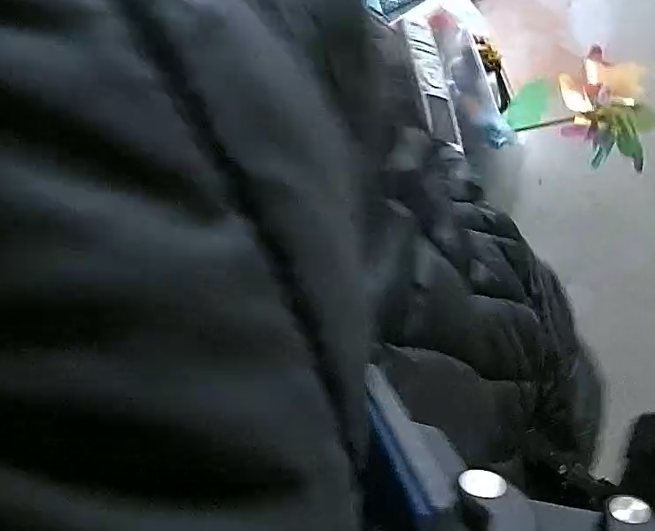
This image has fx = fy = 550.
- The surface at (618,15) and the big black puffy jacket at (66,254): distance?
- About 219 centimetres, straight-line.
- How far away from the viewer does the surface at (574,234) sit?
- It's about 178 centimetres away.
- Give me the depth of the paper pinwheel at (596,115).
- Somewhere near 156 centimetres.
